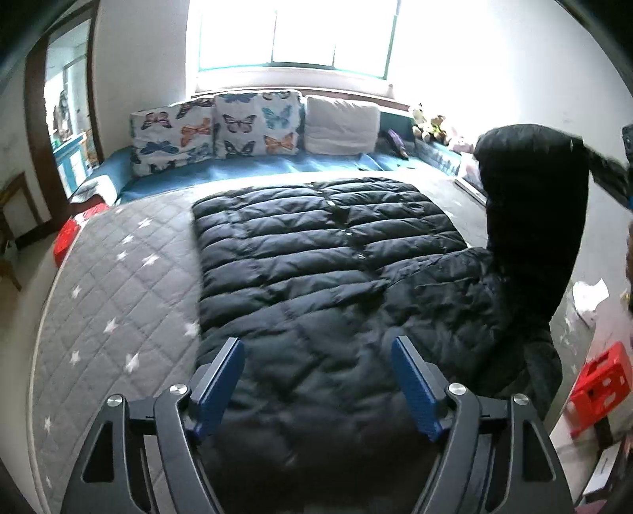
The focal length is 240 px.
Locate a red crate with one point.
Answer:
(601, 384)

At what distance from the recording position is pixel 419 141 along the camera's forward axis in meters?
2.332

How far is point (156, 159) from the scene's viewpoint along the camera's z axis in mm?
1473

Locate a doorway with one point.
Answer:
[67, 119]

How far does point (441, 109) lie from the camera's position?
2.057 m

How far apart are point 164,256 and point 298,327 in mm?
286

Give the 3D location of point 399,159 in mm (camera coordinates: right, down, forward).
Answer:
(829, -1127, 2114)

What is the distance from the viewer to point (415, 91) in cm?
228.3

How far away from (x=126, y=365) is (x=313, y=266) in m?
0.280

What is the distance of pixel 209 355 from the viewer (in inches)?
7.81

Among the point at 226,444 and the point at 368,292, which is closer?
the point at 226,444

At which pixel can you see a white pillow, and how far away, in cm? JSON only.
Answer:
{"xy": [342, 125], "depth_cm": 191.1}

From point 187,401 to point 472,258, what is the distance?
415mm

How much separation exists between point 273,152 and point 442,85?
2.114m

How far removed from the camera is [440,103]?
2030 millimetres

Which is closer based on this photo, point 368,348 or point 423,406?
point 423,406

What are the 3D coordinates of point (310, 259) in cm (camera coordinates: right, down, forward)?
(-0.7, -1.9, 32.1)

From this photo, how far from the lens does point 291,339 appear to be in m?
0.208

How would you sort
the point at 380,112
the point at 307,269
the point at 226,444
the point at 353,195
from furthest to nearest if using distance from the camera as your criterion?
the point at 380,112
the point at 353,195
the point at 307,269
the point at 226,444

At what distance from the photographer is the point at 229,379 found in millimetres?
92

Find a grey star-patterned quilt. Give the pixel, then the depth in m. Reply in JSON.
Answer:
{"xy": [119, 285], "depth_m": 0.301}
